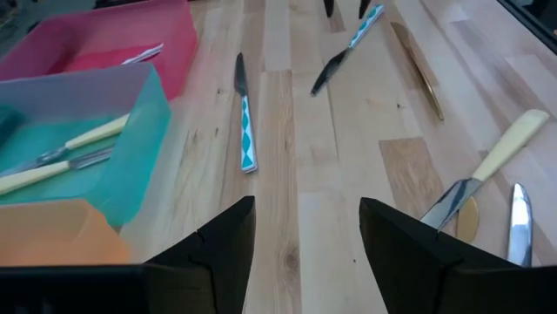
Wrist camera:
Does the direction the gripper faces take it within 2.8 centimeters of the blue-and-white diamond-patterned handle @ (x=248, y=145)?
no
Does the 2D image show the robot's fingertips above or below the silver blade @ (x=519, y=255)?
above
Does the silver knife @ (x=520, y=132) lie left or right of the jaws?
right
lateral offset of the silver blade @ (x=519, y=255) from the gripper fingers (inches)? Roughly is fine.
6 inches right
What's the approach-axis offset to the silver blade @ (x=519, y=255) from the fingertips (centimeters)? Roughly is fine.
7 centimeters
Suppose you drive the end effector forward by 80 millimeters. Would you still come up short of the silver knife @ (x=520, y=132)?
yes
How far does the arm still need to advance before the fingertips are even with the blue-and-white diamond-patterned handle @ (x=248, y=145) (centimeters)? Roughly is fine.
19 centimeters
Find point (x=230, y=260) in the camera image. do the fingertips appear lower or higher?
higher
